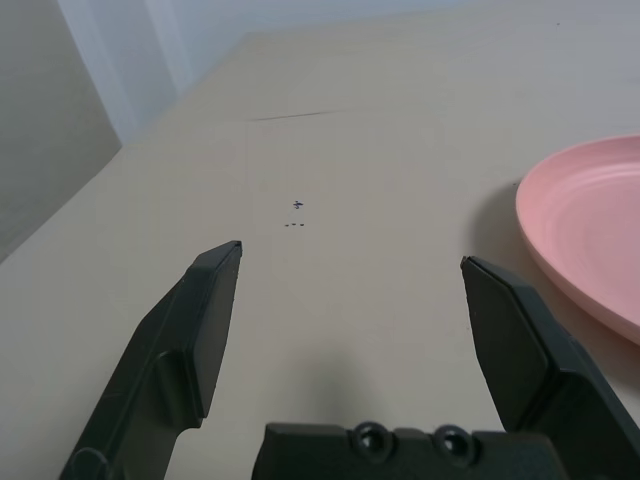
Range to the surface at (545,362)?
~80 millimetres
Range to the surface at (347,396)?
~191 millimetres
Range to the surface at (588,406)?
~75 millimetres
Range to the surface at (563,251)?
~222 millimetres
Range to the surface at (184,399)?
~85 millimetres
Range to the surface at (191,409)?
~87 millimetres
